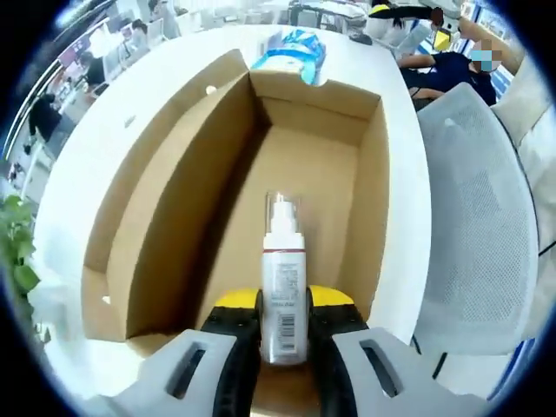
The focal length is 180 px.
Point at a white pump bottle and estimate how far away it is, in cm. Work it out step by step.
Pixel: (283, 278)
Edge pixels: (261, 279), (306, 279)
Size in the image = 306 - 261 = 45 px
True size ~ 2.8 cm
Depth = focal length * true size / size in the image = 180 * 2.8 / 45 = 11.2 cm
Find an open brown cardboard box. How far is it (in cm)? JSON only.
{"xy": [174, 217], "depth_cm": 12.8}
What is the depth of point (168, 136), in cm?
22.0
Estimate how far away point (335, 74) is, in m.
0.31
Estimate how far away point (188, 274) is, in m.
0.16
